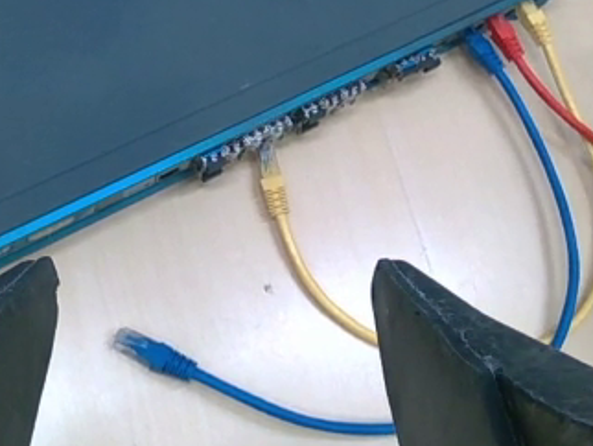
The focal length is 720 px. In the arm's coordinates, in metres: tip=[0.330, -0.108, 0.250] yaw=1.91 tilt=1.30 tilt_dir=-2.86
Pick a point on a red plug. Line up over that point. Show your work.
Red plug: at (501, 26)
Where the gripper would land: (142, 406)
Gap right in the picture ≈ 0.211 m
Gap up in the picture ≈ 0.230 m
Picture right, in the arm's axes = (cos(yaw), sin(yaw)) = (cos(1.91), sin(1.91)) = (-0.333, 0.943)
Picture up, in the arm's axes = (-sin(yaw), cos(yaw)) = (-0.943, -0.333)
Move = gap right × picture right + gap up × picture up = 0.211 × (-0.333, 0.943) + 0.230 × (-0.943, -0.333) = (-0.287, 0.122) m
Goal = tip + move = (0.330, -0.108) + (-0.287, 0.122) = (0.043, 0.014) m
Length of the move = √((-0.287)² + 0.122²) = 0.312 m
Lined up to begin with (within 0.02 m)? 0.312 ≥ 0.02, so no
